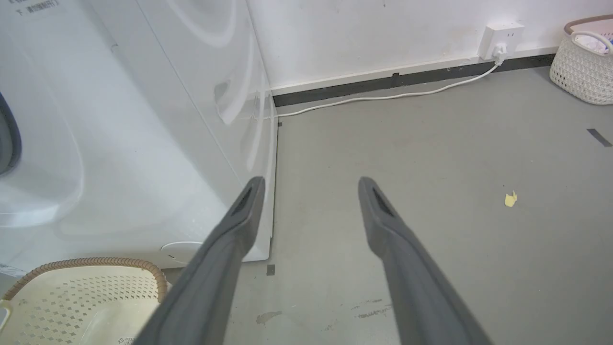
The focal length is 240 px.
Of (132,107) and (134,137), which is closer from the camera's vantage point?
(132,107)

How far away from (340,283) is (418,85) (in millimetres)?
654

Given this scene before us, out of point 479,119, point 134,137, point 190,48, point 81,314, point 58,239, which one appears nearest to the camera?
point 134,137

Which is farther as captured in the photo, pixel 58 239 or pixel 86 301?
pixel 86 301

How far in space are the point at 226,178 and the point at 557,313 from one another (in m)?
0.545

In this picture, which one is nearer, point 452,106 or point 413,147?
point 413,147

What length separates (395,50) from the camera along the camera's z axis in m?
0.675

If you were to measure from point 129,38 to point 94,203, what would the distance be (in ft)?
0.719

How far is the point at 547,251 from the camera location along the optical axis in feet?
1.309

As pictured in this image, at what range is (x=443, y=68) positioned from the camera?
2.329 feet

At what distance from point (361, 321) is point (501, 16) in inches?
33.49

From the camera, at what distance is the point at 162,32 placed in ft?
0.658

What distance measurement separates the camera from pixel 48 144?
0.228 metres

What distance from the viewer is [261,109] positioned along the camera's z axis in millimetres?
567

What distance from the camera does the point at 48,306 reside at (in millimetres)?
379

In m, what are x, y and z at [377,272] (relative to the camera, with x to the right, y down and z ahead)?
(0.133, 0.191, 0.428)

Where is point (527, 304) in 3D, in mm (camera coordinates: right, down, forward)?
(359, 218, 357)

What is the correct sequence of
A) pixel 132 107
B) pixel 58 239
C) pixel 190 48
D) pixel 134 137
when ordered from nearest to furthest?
pixel 132 107, pixel 134 137, pixel 190 48, pixel 58 239

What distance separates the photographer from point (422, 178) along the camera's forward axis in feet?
1.772

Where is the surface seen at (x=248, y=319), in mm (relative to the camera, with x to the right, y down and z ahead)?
(-101, 268, 408)

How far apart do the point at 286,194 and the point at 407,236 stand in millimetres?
506

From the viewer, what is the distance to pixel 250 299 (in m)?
0.431

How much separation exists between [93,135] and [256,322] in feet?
1.234
